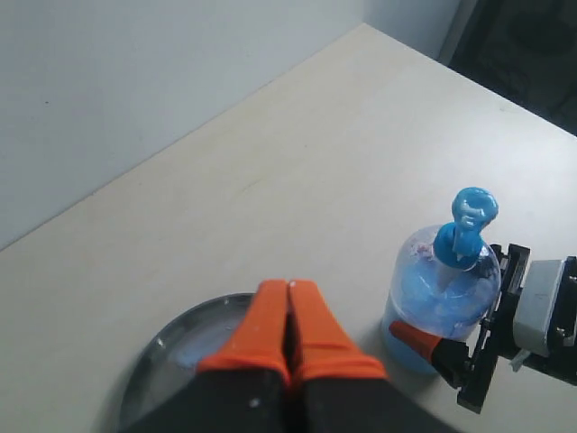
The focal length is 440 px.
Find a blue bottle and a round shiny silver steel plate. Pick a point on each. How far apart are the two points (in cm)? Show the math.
Blue bottle: pixel (445, 283), depth ≈ 39.0 cm
Round shiny silver steel plate: pixel (165, 367), depth ≈ 48.3 cm
Gap across the image ≈ 29.1 cm
Depth gap = 48.3 - 39.0 = 9.3 cm
Distance = sqrt(gap across the image^2 + depth gap^2) = sqrt(29.1^2 + 9.3^2) = 30.5 cm
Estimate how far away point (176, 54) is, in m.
0.580
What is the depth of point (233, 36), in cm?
64.2
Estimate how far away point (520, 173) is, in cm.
69.5
